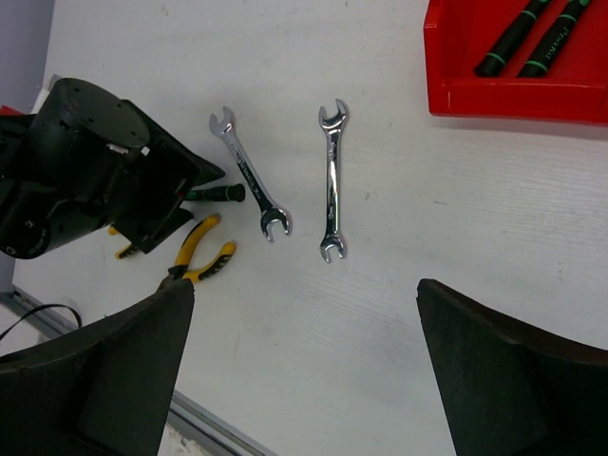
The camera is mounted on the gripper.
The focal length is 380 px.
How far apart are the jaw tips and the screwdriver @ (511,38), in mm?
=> The screwdriver @ (511,38) is located 245 mm from the end effector's fingertips.
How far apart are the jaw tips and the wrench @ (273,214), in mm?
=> The wrench @ (273,214) is located 234 mm from the end effector's fingertips.
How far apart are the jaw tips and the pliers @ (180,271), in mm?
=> The pliers @ (180,271) is located 318 mm from the end effector's fingertips.
